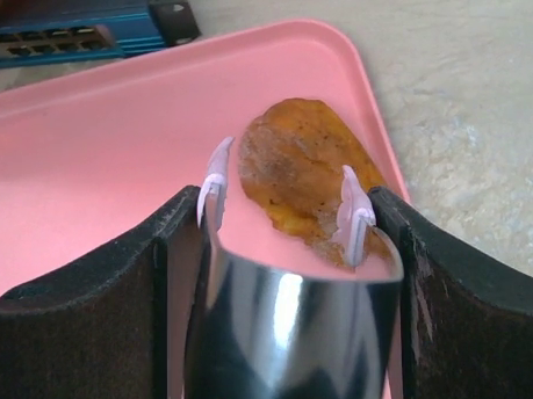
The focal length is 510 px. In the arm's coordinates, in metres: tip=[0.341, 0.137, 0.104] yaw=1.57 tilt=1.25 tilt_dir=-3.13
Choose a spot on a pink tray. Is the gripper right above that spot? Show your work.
Pink tray: at (51, 160)
Where the gripper would land: (297, 247)
Error right in the picture ~ -0.131 m
Error up in the picture ~ 0.048 m
Picture right, in the arm's axes = (cos(yaw), sin(yaw)) = (cos(1.57), sin(1.57)) = (0.001, 1.000)
Picture up, in the arm's axes = (-sin(yaw), cos(yaw)) = (-1.000, 0.001)
Move = error right * picture right + error up * picture up = -0.131 * (0.001, 1.000) + 0.048 * (-1.000, 0.001) = (-0.048, -0.131) m
Goal = tip + move = (0.341, 0.137) + (-0.048, -0.131) = (0.293, 0.006) m
Length of the move = sqrt((-0.048)**2 + (-0.131)**2) = 0.140 m
Lined up (within 0.02 m)? 0.140 >= 0.02, so no
